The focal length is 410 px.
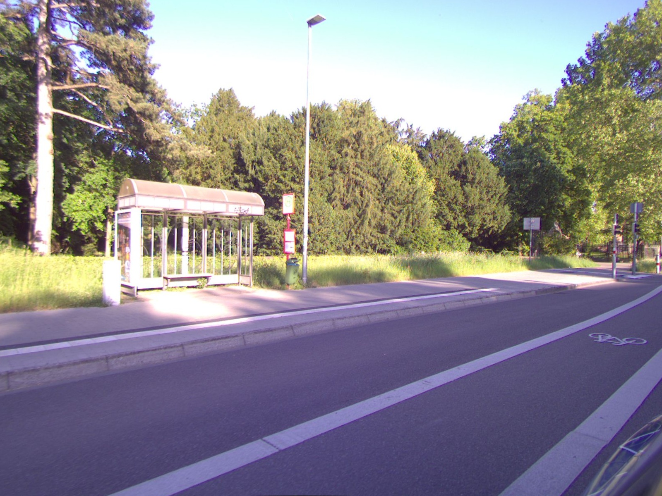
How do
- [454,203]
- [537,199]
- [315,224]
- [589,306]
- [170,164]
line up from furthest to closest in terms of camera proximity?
[537,199] > [454,203] > [315,224] > [170,164] > [589,306]

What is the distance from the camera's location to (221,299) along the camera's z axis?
32.9ft

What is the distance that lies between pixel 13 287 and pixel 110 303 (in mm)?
2326

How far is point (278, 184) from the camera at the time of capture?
37798 millimetres

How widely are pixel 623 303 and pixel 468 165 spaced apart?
43.4 meters

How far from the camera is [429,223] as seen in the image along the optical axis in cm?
4480

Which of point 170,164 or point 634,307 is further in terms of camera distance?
point 170,164

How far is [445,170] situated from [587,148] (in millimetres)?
15801

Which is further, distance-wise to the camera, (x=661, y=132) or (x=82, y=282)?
(x=661, y=132)

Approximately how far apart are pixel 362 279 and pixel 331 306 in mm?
6514

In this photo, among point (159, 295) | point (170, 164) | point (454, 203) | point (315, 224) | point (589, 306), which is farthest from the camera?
point (454, 203)

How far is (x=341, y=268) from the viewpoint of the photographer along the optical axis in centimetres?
1629

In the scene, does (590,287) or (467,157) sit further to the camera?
(467,157)

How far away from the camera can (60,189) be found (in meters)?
37.6

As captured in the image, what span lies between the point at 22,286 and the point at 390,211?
37.7 meters

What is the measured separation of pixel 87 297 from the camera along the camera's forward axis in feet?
29.3

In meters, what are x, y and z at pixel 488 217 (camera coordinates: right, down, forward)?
(17.92, -3.33, 48.31)

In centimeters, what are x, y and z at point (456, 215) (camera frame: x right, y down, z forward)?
(1464, -371, 4918)

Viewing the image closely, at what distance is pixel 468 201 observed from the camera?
48060 mm

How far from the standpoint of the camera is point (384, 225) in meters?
43.6

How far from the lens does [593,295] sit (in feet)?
45.6

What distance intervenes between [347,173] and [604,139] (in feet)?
79.4

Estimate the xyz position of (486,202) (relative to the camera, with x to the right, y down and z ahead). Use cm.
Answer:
(1757, -500, 4794)
